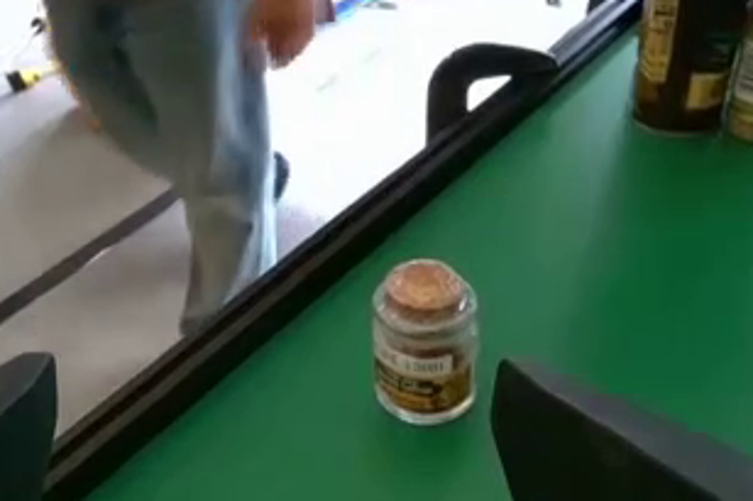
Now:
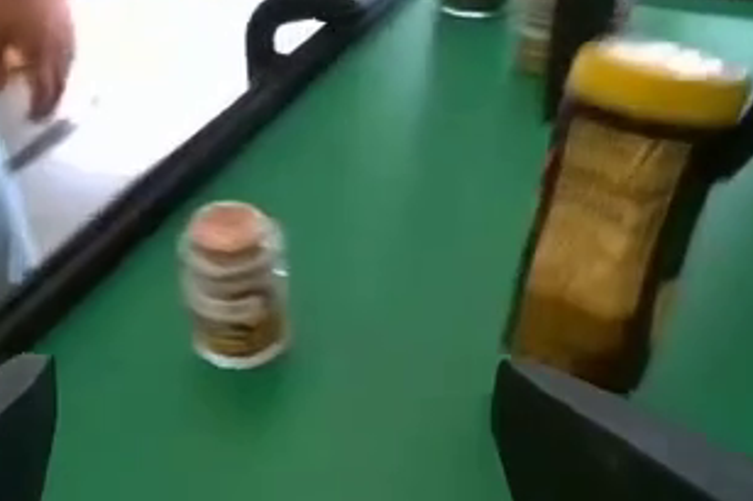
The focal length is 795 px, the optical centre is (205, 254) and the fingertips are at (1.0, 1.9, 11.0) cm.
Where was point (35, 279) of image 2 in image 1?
[213, 325]
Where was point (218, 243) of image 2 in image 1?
[414, 300]
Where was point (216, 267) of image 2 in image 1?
[409, 323]
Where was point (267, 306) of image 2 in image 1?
[456, 367]
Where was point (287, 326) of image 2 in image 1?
[472, 388]
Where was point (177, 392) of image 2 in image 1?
[357, 442]
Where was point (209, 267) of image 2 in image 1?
[402, 323]
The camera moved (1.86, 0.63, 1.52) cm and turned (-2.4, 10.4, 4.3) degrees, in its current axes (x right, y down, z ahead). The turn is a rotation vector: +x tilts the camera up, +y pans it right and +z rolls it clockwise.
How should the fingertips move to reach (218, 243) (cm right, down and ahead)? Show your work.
In image 1: (414, 300)
Lens distortion: small
Without the rotation = (414, 300) rotated by (2.4, -10.4, -4.3) degrees = (267, 256)
Parallax in x = 267 - 218 = 49 px
Pixels from centre = 267 - 205 = 62 px
Depth = (focal length × move right - pixels from centre × move ahead) / parallax = (795 × 1.86 - 62 × 1.52) / 49 = (1478.7 - 94.24) / 49 = 1384.46 / 49 = 28.3 cm
Right of the camera = (x - centre x) × depth / focal length = (218 - 205) × 28.3 / 795 = 0.5 cm
Down from the camera = (y - centre y) × depth / focal length = (243 - 254) × 28.3 / 795 = -0.4 cm
From the fingertips = (right, down, depth) - fingertips = (0.5, -0.4, 28.3) - (1.0, 1.9, 11.0) = (-0.5, -2.3, 17.3) cm
Would closing now pinch that exact spot? no
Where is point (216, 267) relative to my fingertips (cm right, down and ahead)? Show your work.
In image 1: (409, 323)
Lens distortion: small
Without the rotation = (409, 323) rotated by (2.4, -10.4, -4.3) degrees = (263, 278)
Parallax in x = 263 - 216 = 47 px
Pixels from centre = 263 - 205 = 58 px
Depth = (focal length × move right - pixels from centre × move ahead) / parallax = (795 × 1.86 - 58 × 1.52) / 47 = (1478.7 - 88.16) / 47 = 1390.54 / 47 = 29.6 cm
Right of the camera = (x - centre x) × depth / focal length = (216 - 205) × 29.6 / 795 = 0.4 cm
Down from the camera = (y - centre y) × depth / focal length = (267 - 254) × 29.6 / 795 = 0.5 cm
From the fingertips = (right, down, depth) - fingertips = (0.4, 0.5, 29.6) - (1.0, 1.9, 11.0) = (-0.6, -1.4, 18.6) cm
Would closing now pinch that exact spot? no
